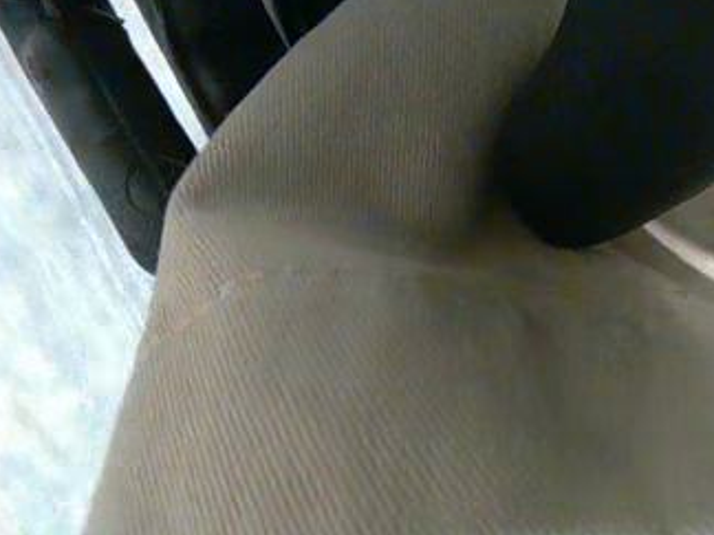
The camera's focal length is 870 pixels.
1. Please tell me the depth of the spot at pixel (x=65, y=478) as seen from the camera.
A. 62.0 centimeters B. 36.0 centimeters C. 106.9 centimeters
A
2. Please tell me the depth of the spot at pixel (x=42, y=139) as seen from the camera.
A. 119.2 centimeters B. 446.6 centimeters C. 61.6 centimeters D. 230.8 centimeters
C
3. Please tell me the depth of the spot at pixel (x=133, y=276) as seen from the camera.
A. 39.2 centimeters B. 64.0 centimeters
B
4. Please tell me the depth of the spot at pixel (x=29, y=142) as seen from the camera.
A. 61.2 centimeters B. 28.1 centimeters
A
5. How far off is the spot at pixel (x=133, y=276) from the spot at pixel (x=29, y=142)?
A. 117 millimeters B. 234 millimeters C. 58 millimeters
A
